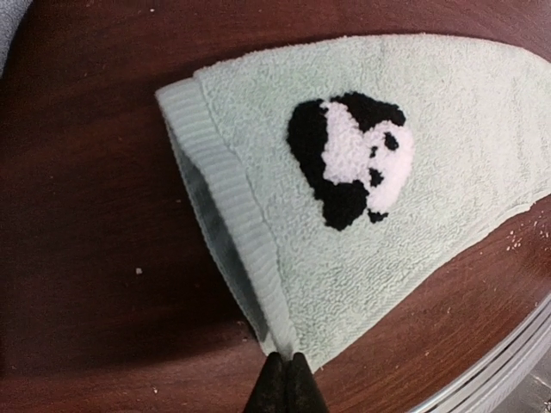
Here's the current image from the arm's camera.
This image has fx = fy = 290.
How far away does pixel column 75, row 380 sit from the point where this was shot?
95 mm.

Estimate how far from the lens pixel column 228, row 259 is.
109 mm.

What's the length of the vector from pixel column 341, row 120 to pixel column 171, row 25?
79 mm.

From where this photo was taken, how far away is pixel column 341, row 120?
111 mm.

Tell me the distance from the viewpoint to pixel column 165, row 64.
95 mm.

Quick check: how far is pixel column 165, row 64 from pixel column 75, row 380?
144 mm.

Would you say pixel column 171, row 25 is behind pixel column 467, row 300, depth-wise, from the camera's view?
No.

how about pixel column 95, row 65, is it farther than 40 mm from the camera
Yes.

